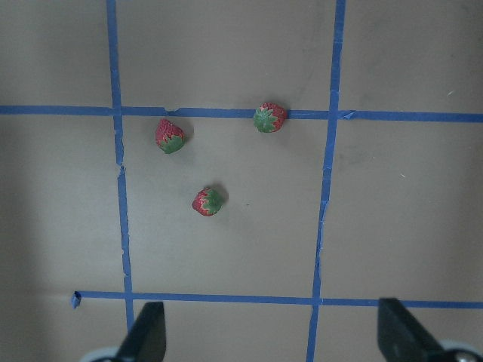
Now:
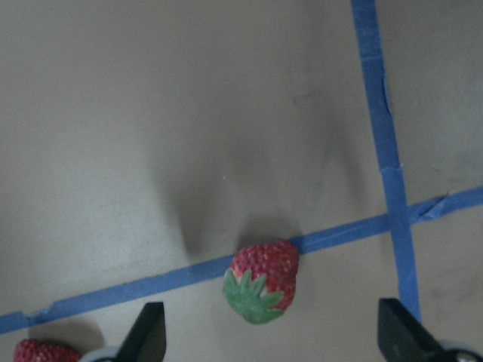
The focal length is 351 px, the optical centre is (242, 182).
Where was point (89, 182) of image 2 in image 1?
[213, 59]
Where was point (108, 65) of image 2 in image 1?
[237, 15]
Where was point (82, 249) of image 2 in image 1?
[200, 87]
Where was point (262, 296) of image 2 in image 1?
[269, 116]
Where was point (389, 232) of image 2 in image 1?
[327, 120]
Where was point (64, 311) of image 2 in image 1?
[182, 113]
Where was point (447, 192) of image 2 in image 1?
[356, 109]
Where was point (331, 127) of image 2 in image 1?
[315, 65]
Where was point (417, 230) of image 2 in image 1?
[339, 123]
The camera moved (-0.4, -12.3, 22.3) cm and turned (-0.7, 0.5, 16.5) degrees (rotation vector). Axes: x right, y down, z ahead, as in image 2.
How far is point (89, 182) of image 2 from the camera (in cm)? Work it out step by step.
Same point in image 1: (213, 59)
Lens distortion: small
With the camera's turn undone = (213, 59) rotated by (0.7, -0.5, -16.5) degrees = (175, 68)
Shift in y = 68 - 182 = -114 px
Pixels from centre = 68 - 182 = -114 px
Depth = (focal length × move down - pixels from centre × move ahead) / shift = (351 × (-12.3) - (-114) × 22.3) / (-114) = (-4317.3 - (-2542.2)) / (-114) = -1775.1 / (-114) = 15.6 cm
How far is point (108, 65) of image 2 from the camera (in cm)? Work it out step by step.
Same point in image 1: (237, 15)
Lens distortion: small
With the camera's turn undone = (237, 15) rotated by (0.7, -0.5, -16.5) degrees = (186, 18)
Shift in x = 186 - 108 = 78 px
Pixels from centre = 186 - 242 = -56 px
Depth = (focal length × move right - pixels from centre × move ahead) / shift = (351 × (-0.4) - (-56) × 22.3) / 78 = (-140.4 - (-1248.8)) / 78 = 1108.4 / 78 = 14.2 cm
